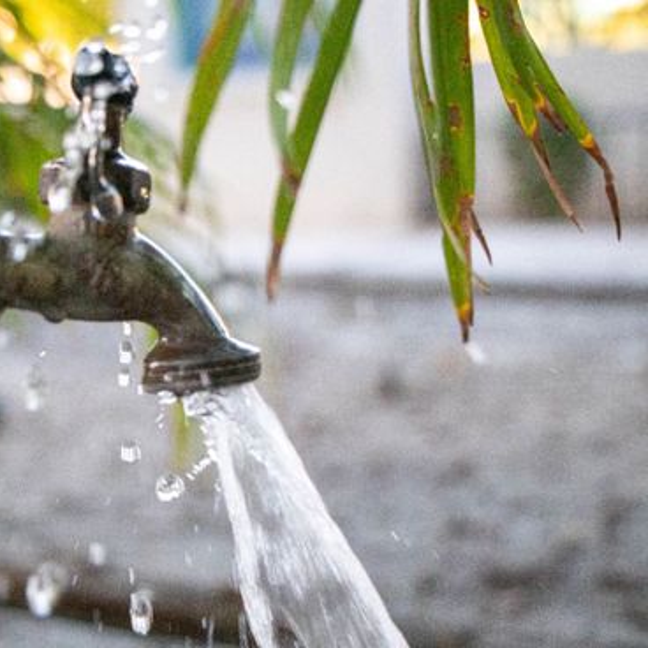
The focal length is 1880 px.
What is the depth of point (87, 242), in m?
0.455
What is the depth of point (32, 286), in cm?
45.5
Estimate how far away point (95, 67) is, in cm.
43.9
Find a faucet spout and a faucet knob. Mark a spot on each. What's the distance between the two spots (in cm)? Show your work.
Faucet spout: pixel (108, 250), depth ≈ 45.9 cm
Faucet knob: pixel (104, 76), depth ≈ 44.0 cm
Gap across the image ≈ 4.0 cm
Depth gap = 45.9 - 44.0 = 1.9 cm
Total distance = √(gap across the image² + depth gap²) = √(4.0² + 1.9²) = 4.4 cm
